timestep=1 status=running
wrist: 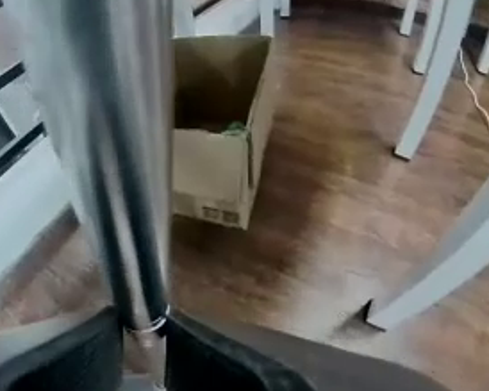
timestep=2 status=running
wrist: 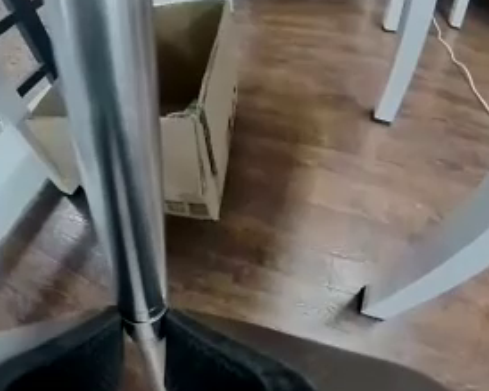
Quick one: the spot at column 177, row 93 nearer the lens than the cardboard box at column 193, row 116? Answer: No
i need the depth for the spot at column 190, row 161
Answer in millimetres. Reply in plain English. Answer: It's about 331 millimetres away.
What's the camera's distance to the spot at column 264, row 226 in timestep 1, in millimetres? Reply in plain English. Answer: I'd say 572 millimetres.
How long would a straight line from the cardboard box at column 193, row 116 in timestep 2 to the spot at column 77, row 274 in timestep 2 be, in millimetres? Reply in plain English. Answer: I'd say 376 millimetres.
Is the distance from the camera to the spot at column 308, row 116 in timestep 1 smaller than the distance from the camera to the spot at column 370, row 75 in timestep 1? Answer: Yes
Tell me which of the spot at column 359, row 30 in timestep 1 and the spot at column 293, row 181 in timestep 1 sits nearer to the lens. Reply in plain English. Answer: It's the spot at column 293, row 181 in timestep 1.
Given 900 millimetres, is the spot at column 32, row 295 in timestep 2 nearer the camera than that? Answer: Yes
